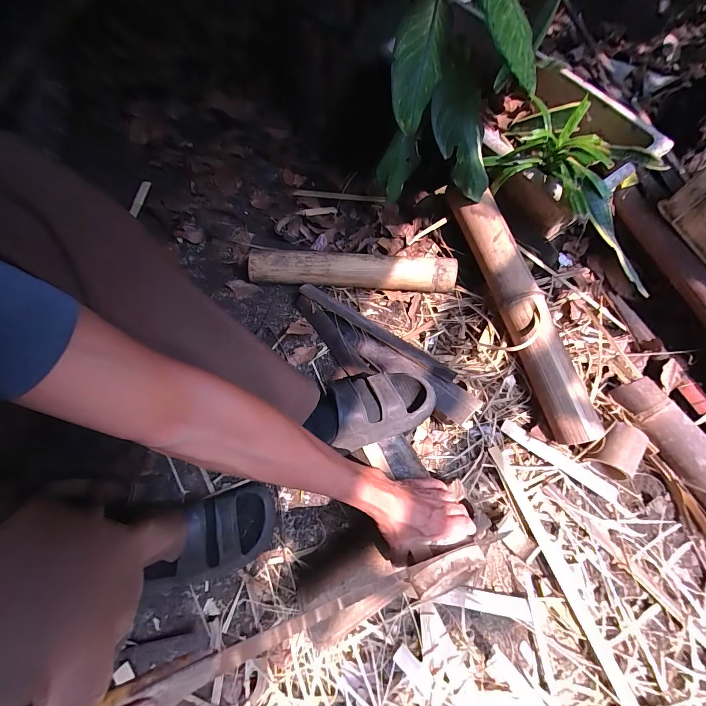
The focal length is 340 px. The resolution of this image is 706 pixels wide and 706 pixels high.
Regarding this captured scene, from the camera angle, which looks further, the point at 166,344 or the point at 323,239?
the point at 323,239

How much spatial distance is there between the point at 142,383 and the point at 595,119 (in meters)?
0.892

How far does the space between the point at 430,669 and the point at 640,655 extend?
0.299 metres

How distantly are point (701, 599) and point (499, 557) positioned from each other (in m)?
0.297

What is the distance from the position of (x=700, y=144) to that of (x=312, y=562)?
1160 mm

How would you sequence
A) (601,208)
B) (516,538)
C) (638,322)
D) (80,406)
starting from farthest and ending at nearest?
(638,322) > (601,208) > (516,538) > (80,406)

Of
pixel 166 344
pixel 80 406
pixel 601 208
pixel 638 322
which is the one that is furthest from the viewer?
pixel 638 322

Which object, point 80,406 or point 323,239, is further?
point 323,239

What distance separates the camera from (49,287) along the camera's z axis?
215mm

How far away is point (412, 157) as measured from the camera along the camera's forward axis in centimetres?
69.7

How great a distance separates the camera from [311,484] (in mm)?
339

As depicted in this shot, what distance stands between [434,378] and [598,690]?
18.66 inches

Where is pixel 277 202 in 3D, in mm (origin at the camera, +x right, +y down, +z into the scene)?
(-208, -412, 930)

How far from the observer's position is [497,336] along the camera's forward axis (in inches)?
26.56

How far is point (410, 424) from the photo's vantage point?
0.495m

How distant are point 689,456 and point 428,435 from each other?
0.418 m

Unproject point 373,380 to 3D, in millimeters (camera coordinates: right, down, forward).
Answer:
(31, 43, 533)

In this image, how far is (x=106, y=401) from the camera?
0.739ft

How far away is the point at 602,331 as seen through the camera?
716 millimetres

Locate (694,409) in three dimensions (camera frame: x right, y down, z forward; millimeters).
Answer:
(637, 106, 634)

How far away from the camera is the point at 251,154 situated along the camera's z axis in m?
1.035

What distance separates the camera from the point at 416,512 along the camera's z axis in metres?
0.392
